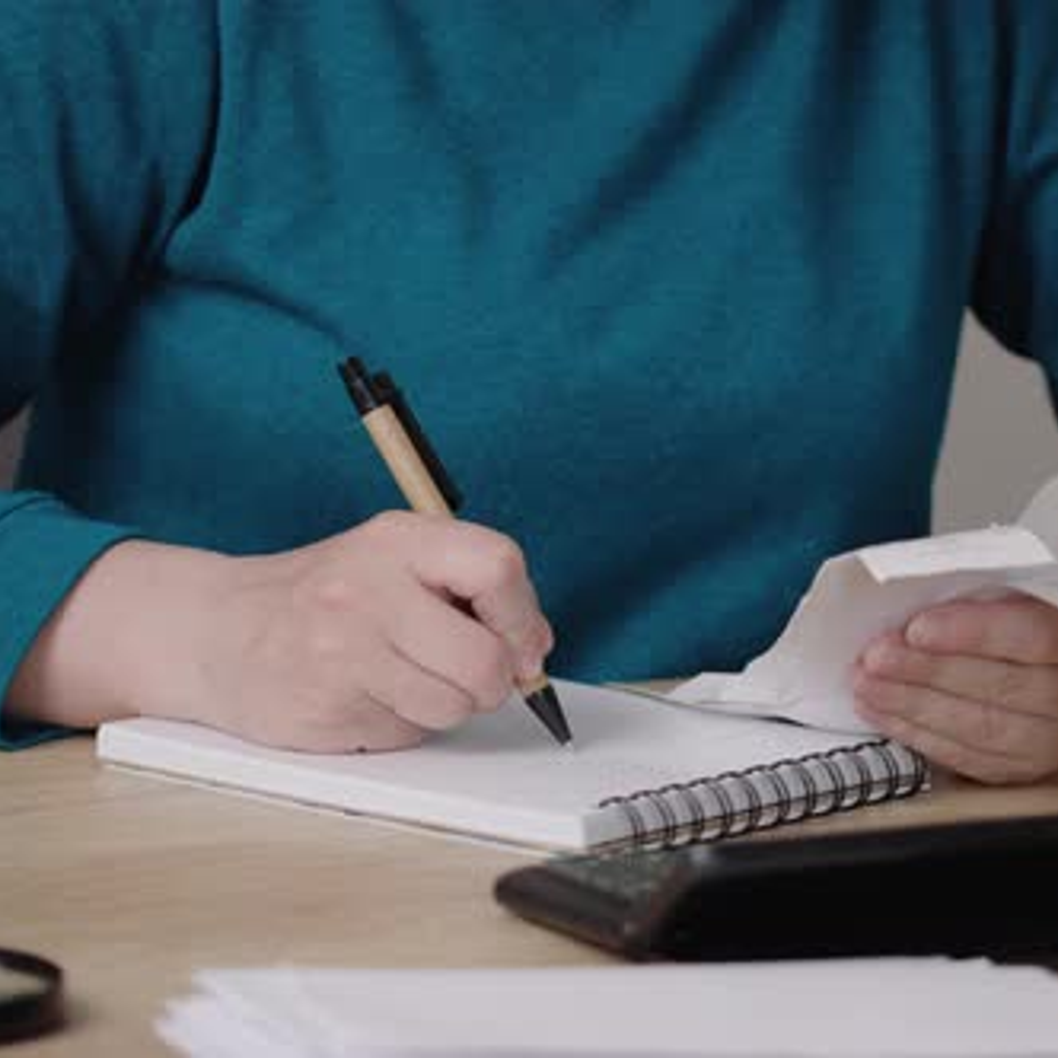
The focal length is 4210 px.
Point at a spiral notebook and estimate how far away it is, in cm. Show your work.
Position in the image: (556, 785)
Edges: (97, 747), (925, 779)
Size in the image = sqrt((925 - 97)**2 + (779 - 747)**2) = 829 px
True size ~ 23.3 cm
Depth = focal length * true size / size in the image = 4210 * 23.3 / 829 = 118.3 cm
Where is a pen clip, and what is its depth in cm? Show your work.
Position in the image: (415, 438)
Edges: (377, 374), (460, 511)
Size in the image = sqrt((460 - 377)**2 + (511 - 374)**2) = 160 px
True size ~ 4.7 cm
Depth = focal length * true size / size in the image = 4210 * 4.7 / 160 = 123.7 cm
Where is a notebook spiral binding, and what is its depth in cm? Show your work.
Position in the image: (753, 798)
Edges: (610, 842), (925, 766)
Size in the image = sqrt((925 - 610)**2 + (842 - 766)**2) = 324 px
True size ~ 9.0 cm
Depth = focal length * true size / size in the image = 4210 * 9.0 / 324 = 116.9 cm
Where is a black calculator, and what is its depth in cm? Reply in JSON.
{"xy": [852, 893], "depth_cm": 98.8}
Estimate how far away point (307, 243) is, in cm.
140.3
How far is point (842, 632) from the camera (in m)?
1.221
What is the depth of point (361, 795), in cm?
117.3
